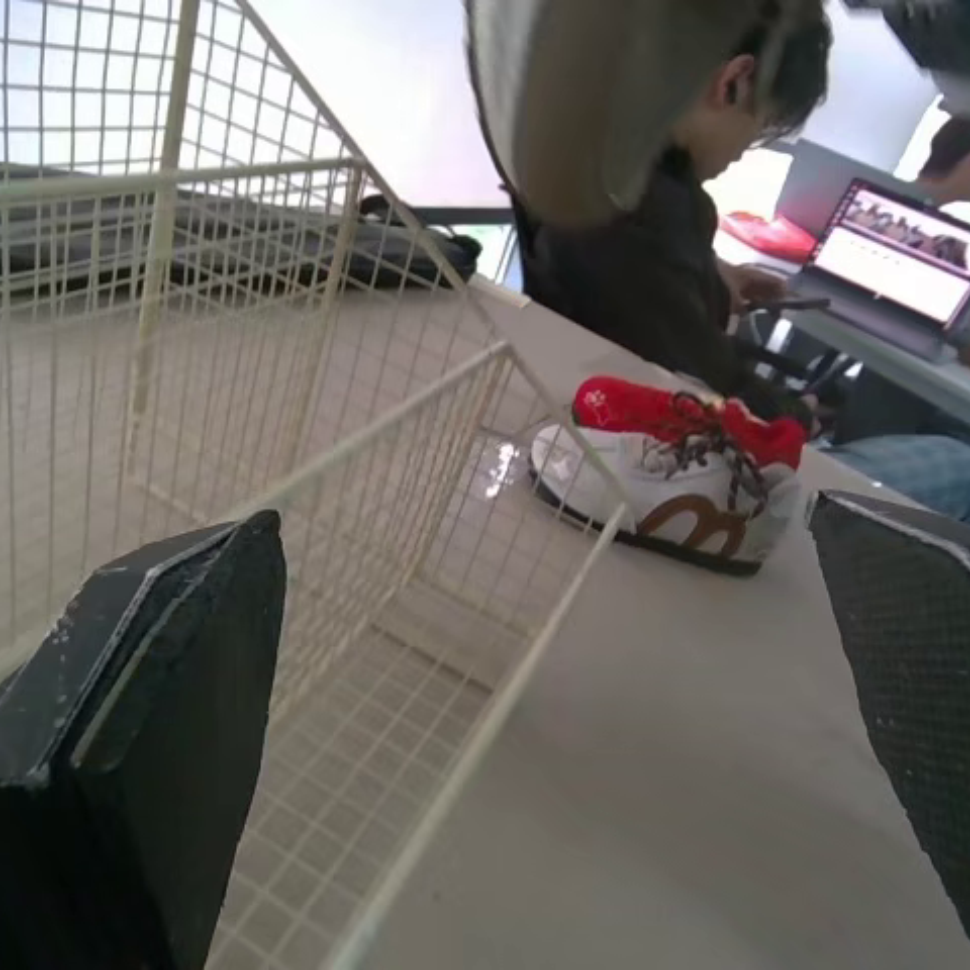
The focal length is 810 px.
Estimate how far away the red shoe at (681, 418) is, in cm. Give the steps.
Actual size: about 15.2 cm
Edge pixels: (575, 395), (802, 445)
Size in pixels = sqrt((802 - 575)^2 + (445 - 395)^2) = 232 px
Depth = focal length * actual size / size in pixels = 810 * 15.2 / 232 = 53.1 cm
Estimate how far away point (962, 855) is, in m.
0.072
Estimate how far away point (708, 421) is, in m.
0.503
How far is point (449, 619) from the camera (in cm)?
36.1
